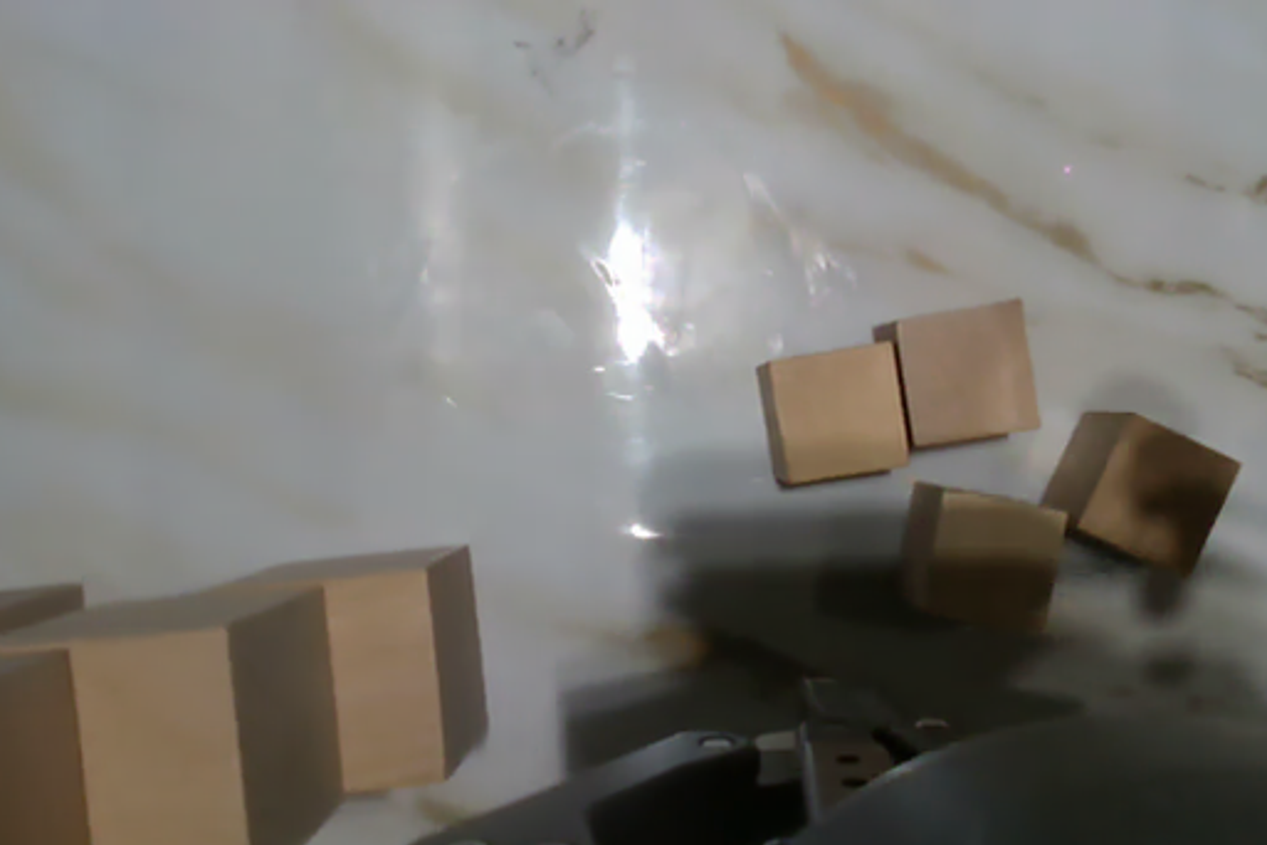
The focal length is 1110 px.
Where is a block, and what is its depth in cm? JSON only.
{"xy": [1142, 483], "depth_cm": 26.1}
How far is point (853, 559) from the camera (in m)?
0.293
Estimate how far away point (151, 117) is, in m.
0.291
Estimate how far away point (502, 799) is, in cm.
29.6
